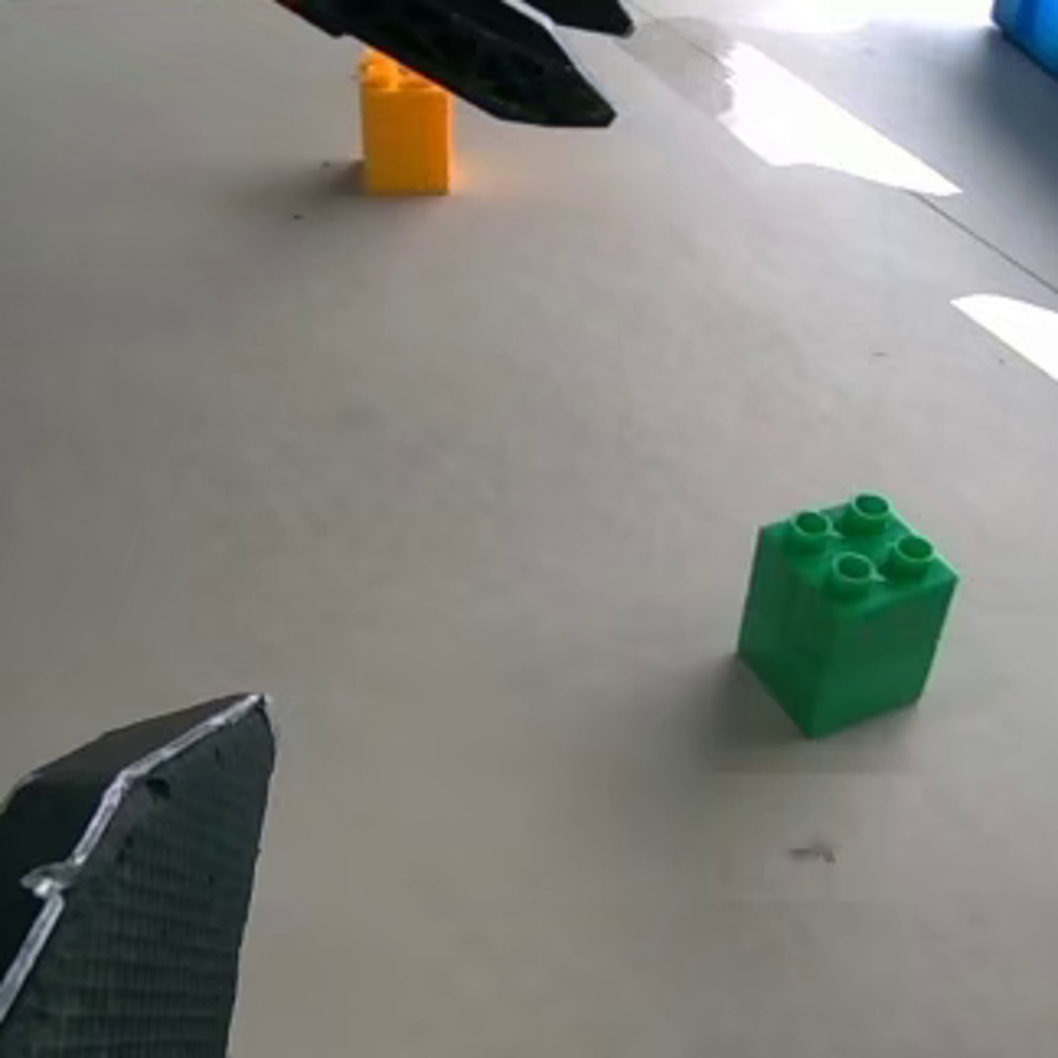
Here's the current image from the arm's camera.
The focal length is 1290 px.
For a two-finger grasp, how wide is the green cube? I need it in centimeters.

5 centimetres

Say the depth of the green cube. I need it in centimeters.

25 centimetres

